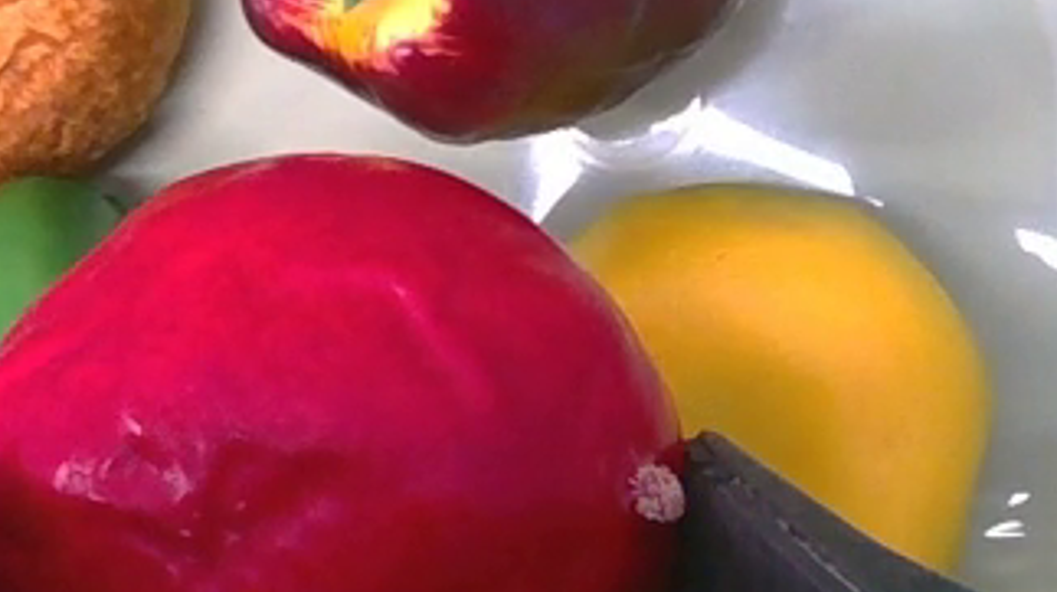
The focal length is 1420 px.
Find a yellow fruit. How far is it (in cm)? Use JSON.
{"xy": [813, 351], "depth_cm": 18.8}
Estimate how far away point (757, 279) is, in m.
0.191
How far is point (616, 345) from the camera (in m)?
0.132
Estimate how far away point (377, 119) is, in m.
0.258
